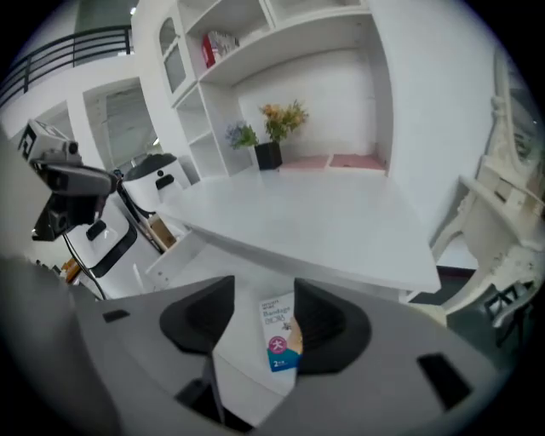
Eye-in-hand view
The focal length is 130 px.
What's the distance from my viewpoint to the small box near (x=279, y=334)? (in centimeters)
Approx. 18.7 centimeters.
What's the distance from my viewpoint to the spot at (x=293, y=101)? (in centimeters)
Approx. 49.1 centimeters.
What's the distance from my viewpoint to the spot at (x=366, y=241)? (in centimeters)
Approx. 17.3 centimeters.
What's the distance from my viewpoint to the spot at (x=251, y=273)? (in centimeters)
Approx. 32.2 centimeters.
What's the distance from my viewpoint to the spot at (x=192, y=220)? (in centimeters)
Approx. 37.1 centimeters.
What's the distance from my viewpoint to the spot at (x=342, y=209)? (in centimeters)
Approx. 24.6 centimeters.
